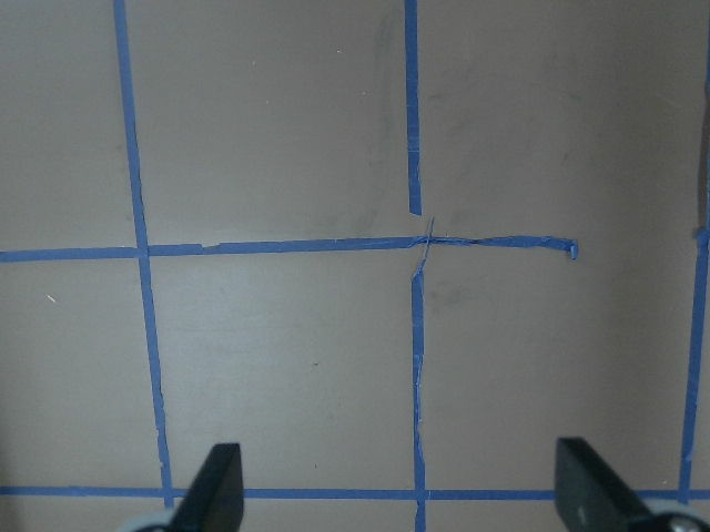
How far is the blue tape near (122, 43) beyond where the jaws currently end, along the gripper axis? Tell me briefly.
Roughly 29.6 centimetres ahead of the tips.
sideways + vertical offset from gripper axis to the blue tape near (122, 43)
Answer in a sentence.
Adjust 21.4 centimetres to the left and 21.8 centimetres up.
